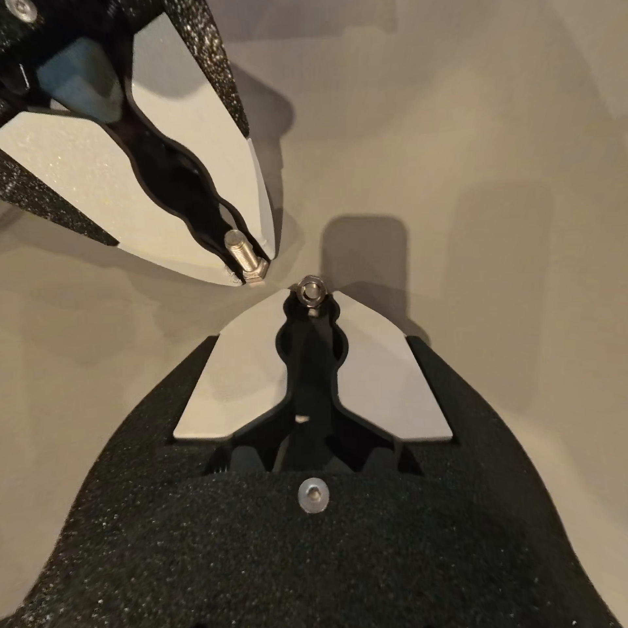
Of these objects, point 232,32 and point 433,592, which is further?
point 232,32

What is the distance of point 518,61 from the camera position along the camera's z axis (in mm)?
169

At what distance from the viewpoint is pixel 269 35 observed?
0.172m

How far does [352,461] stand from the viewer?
13.4 cm

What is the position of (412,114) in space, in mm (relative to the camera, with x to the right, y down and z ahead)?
(61, -124, 163)

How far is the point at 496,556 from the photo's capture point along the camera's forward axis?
41 millimetres

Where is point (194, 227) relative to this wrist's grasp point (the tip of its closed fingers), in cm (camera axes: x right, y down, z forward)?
(-6.9, -4.0, 1.0)

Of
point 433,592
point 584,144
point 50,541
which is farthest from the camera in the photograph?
point 584,144

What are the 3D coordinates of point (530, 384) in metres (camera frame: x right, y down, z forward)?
(0.114, 0.037, 0.139)

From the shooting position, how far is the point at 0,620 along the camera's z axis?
12.2cm

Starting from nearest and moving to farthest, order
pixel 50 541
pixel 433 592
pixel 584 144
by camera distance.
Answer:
1. pixel 433 592
2. pixel 50 541
3. pixel 584 144

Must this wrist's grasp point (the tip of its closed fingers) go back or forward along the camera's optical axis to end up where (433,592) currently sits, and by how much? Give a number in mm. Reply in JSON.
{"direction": "back", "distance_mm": 105}

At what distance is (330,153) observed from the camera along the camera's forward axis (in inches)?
6.30

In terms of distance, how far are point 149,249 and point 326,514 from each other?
11.2 centimetres

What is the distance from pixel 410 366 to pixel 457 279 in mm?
91

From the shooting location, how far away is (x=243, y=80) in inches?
6.59

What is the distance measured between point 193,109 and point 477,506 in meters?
0.143

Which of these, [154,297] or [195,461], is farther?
[154,297]

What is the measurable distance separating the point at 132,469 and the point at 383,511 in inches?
2.04

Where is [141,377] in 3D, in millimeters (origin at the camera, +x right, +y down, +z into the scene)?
(-92, 34, 140)

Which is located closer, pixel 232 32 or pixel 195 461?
pixel 195 461

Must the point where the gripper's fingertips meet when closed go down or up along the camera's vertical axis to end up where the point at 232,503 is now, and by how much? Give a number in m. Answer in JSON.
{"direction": "down", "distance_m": 0.044}

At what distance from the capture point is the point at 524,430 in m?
0.136

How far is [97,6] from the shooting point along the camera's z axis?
0.253 ft

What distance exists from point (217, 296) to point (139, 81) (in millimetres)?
90

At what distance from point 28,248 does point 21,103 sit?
10.5cm

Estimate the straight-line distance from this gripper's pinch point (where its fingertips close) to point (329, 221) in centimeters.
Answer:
4.6
